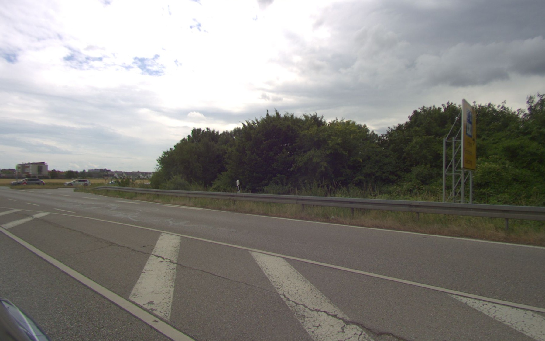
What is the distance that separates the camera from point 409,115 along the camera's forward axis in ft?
74.6

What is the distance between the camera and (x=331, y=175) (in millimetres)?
20165

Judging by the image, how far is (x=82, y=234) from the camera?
7872 mm

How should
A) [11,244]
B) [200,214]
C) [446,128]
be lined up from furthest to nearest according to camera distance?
1. [446,128]
2. [200,214]
3. [11,244]

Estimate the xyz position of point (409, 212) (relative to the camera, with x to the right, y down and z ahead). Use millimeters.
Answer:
(3935, 1171, 8764)

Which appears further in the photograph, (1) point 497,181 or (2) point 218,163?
(2) point 218,163

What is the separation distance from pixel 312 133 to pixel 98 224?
577 inches

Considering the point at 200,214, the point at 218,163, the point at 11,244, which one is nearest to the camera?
the point at 11,244

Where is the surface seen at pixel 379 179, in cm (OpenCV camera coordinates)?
(669, 57, 1910)

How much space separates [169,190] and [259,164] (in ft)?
22.2

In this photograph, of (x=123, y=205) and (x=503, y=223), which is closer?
(x=503, y=223)

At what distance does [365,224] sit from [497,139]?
13.3m

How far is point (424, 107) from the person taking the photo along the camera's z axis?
2297cm

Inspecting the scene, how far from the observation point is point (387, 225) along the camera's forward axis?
847 cm

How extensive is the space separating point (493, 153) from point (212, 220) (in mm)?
14567

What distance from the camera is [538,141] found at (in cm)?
1559

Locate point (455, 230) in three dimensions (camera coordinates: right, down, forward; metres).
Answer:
(4.51, 1.43, 7.56)

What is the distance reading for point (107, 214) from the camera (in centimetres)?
1221

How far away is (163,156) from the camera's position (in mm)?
31405

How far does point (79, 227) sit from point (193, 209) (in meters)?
5.32

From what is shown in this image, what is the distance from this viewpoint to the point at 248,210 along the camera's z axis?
12483 millimetres

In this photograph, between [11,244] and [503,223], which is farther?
[503,223]

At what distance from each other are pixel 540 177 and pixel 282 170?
1362cm
